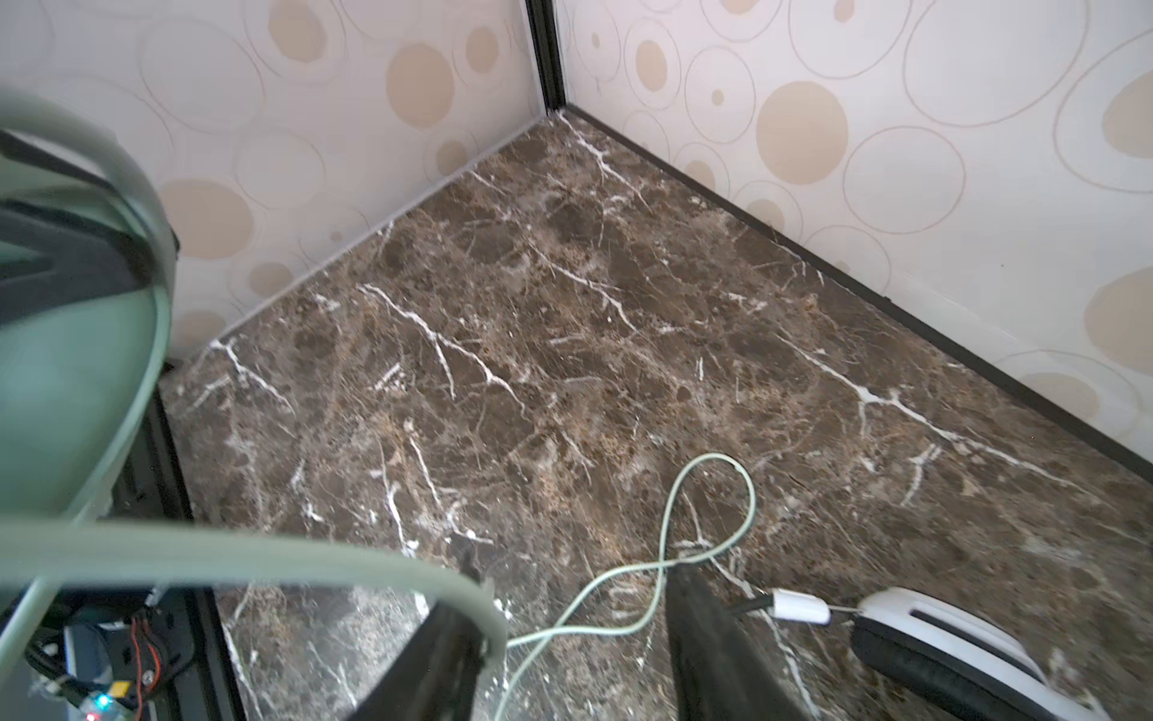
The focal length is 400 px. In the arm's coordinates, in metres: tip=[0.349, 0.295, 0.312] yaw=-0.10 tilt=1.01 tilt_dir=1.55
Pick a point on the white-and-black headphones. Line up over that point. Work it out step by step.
White-and-black headphones: pixel (947, 637)
Where the gripper would land: (613, 603)
Error right in the image ≈ 0.202 m
Error up in the image ≈ -0.020 m
Image right, in the arm's axes = (cos(yaw), sin(yaw)) = (cos(-0.10), sin(-0.10)) = (0.995, -0.100)
Image up, in the arm's axes = (-sin(yaw), cos(yaw)) = (0.100, 0.995)
Move = error right * image right + error up * image up = 0.202 * (0.995, -0.100) + (-0.020) * (0.100, 0.995) = (0.199, -0.040) m
Target = tip + move = (0.349, 0.295) + (0.199, -0.040) = (0.548, 0.255) m
Length of the move = sqrt(0.199^2 + (-0.040)^2) = 0.203 m
Already lined up (within 0.02 m)? 0.203 >= 0.02, so no
